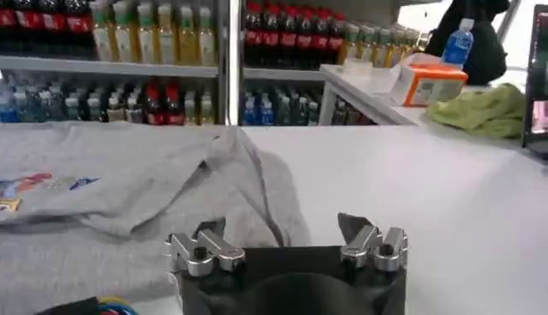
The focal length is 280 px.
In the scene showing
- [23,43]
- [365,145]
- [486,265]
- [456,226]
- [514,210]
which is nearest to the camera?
[486,265]

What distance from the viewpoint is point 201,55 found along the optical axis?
107.0cm

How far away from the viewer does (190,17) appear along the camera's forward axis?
3.314 feet

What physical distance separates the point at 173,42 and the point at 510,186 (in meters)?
1.065

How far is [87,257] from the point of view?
215 mm

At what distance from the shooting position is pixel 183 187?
0.991ft

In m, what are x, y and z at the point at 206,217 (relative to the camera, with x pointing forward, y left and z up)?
(0.266, 0.066, -0.054)

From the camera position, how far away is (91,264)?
21.0 cm

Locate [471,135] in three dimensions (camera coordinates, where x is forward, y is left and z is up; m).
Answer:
(0.551, -0.388, 0.051)

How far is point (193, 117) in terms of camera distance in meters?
1.165

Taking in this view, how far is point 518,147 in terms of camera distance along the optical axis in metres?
0.524

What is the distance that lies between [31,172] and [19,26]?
949 millimetres

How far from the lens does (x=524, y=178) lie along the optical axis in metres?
0.417

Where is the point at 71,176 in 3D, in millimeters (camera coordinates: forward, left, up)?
(297, 220, -16)

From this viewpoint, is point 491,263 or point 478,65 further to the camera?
point 478,65

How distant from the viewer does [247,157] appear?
14.65 inches

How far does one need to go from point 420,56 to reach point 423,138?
32.9 cm

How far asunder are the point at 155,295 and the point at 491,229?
0.341m

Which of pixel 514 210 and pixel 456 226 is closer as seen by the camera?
pixel 456 226

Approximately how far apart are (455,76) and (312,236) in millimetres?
632

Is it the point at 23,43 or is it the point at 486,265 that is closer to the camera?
the point at 486,265

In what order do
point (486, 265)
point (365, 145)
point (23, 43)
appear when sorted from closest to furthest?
point (486, 265)
point (365, 145)
point (23, 43)

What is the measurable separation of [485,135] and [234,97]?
0.806 m
